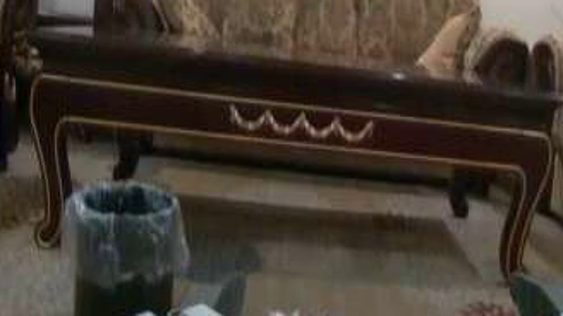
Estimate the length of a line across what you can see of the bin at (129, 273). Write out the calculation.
True size ≈ 22.1 cm
Opposite edges: (74, 275), (182, 272)
Size in the image = √((182 − 74)² + (275 − 272)²) = 108 px
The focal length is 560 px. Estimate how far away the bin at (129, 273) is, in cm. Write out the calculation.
Distance = focal length × true size ÷ size in the image = 560 × 22.1 ÷ 108 = 114.6 cm
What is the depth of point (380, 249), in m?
2.01
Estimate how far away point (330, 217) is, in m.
2.30
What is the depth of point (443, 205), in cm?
264.1
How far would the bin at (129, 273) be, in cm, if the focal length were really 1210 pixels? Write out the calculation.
Distance = focal length × true size ÷ size in the image = 1210 × 22.1 ÷ 108 = 247.6 cm
